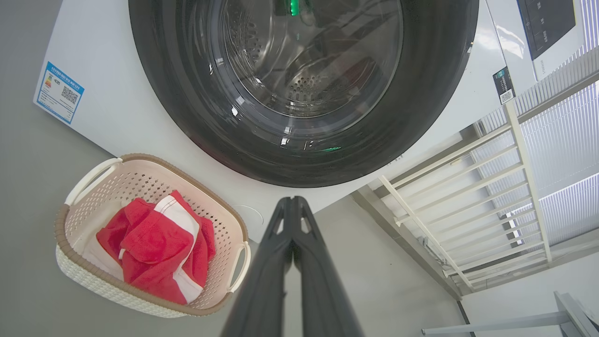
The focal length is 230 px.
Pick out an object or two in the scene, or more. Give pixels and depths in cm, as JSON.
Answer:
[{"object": "white railing", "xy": [467, 197], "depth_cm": 162.6}, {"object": "basket", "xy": [75, 276], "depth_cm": 31.2}]

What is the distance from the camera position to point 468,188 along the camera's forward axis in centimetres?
156.7

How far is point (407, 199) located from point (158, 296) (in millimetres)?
1667

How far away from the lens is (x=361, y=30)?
0.33 m

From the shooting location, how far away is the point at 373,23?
0.32 m

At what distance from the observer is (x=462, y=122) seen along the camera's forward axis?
0.41 meters

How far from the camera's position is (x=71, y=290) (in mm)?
319

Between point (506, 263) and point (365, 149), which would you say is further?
point (506, 263)

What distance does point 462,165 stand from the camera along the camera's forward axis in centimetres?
150.5

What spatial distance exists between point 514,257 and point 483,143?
1.26 meters

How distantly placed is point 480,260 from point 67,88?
8.972ft

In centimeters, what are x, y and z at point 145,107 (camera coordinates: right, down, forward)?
(-29.0, -13.4, 41.5)

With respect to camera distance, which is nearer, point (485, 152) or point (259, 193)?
point (259, 193)

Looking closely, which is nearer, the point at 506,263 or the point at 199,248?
the point at 199,248

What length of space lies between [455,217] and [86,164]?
6.945 ft

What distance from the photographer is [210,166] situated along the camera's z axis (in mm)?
475

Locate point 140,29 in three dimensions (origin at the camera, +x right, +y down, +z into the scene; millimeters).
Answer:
(-229, -215, 310)

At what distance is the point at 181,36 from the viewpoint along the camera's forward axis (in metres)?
0.34
